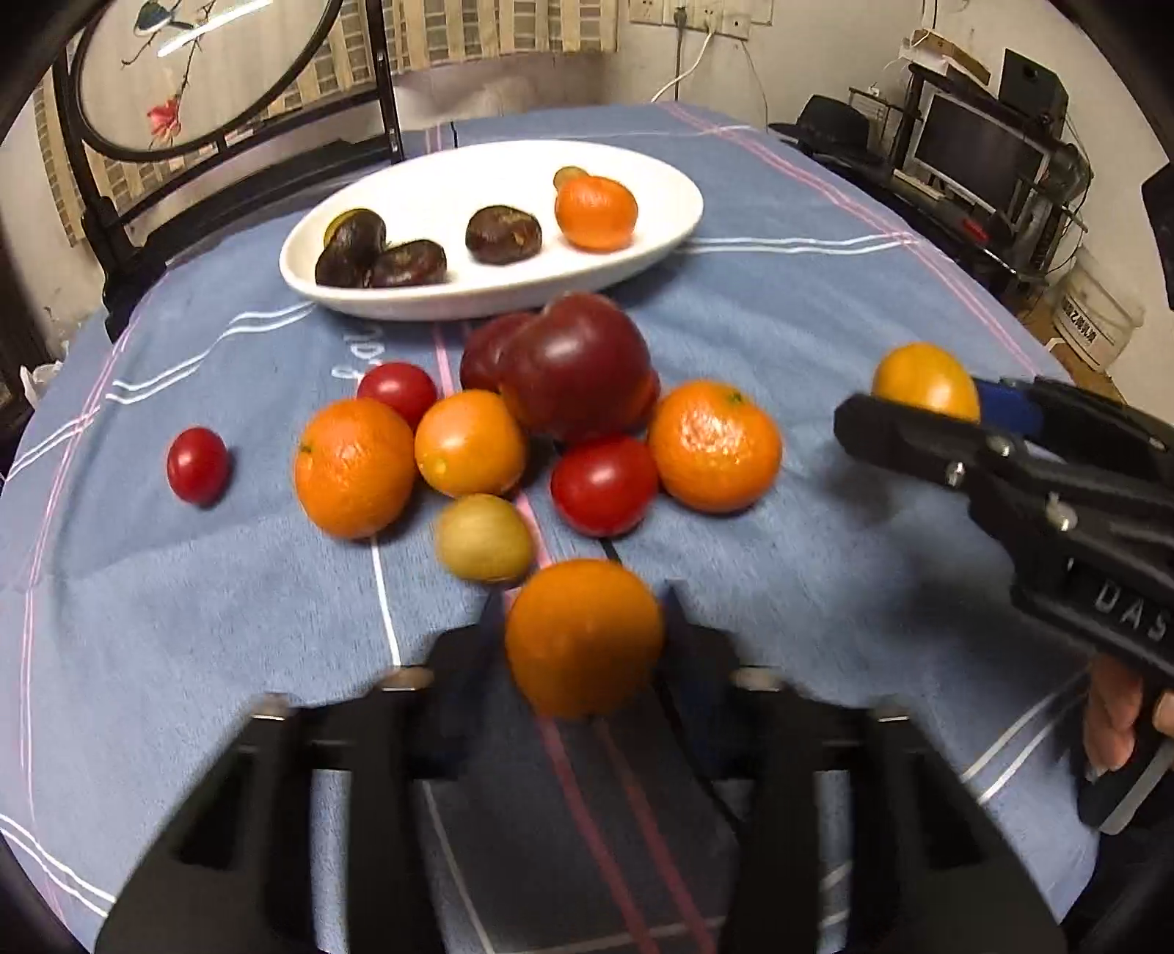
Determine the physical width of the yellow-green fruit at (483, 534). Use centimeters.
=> Approximately 2.6 cm
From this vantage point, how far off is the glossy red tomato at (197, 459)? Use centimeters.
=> Approximately 13.2 cm
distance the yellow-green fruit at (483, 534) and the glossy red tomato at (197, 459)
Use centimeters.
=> Approximately 13.2 cm
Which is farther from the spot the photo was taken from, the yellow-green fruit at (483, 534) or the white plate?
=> The white plate
